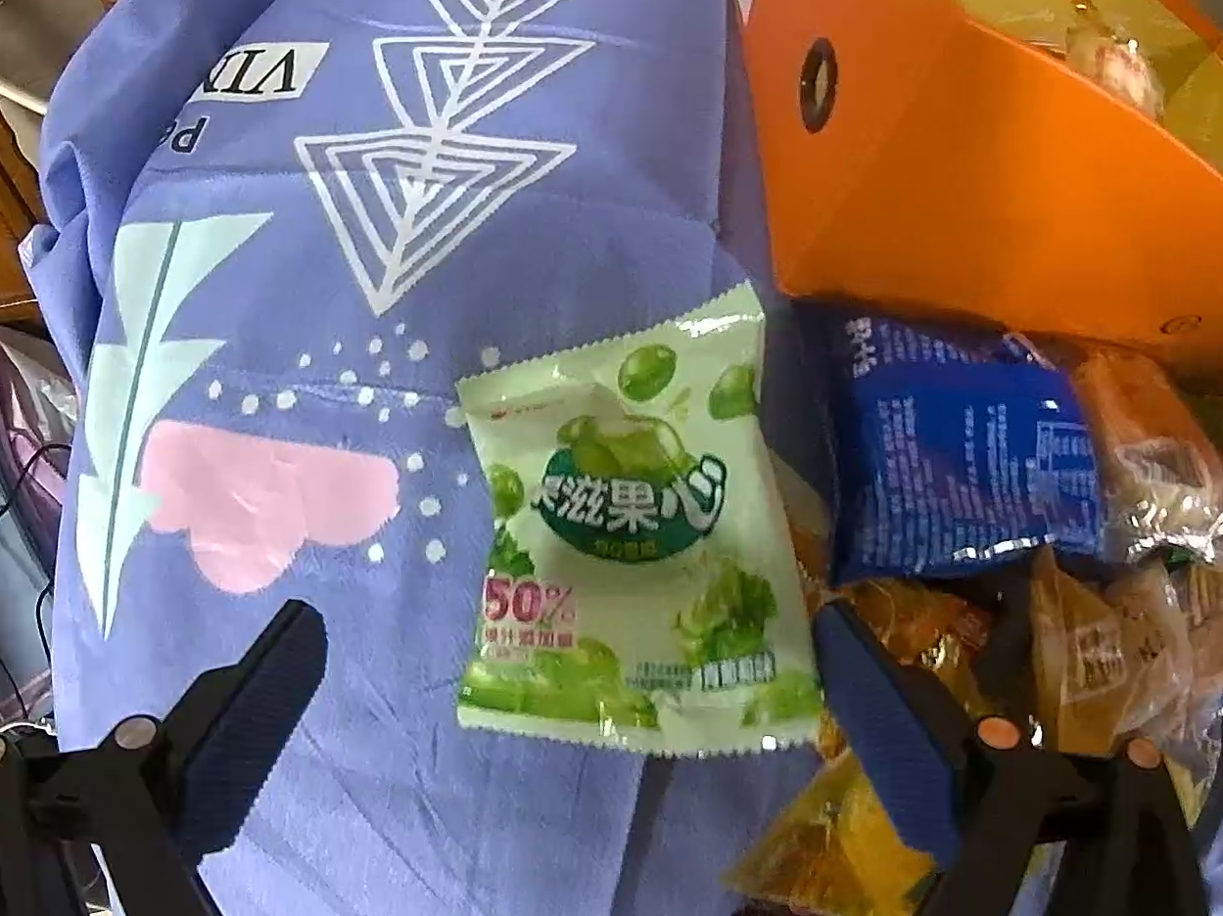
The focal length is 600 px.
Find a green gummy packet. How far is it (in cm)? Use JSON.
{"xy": [642, 616], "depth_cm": 12.7}
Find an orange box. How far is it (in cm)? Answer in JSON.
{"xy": [968, 178], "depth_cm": 10.3}
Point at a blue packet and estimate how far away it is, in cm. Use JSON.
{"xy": [958, 438], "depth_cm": 13.1}
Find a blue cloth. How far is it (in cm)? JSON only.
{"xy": [261, 328], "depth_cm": 17.4}
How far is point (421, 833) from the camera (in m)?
0.14
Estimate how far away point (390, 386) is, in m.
0.17
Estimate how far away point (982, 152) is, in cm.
9.4
